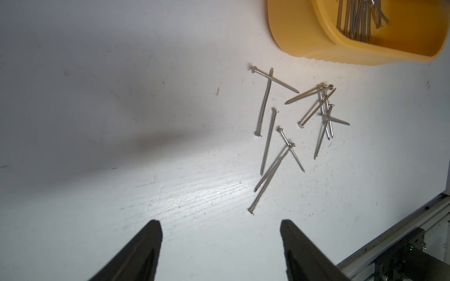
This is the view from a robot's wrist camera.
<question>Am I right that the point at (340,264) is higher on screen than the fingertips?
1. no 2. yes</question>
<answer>1</answer>
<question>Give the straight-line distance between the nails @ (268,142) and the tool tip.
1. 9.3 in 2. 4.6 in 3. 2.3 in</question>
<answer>2</answer>
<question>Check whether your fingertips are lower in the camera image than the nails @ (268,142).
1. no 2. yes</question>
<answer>2</answer>
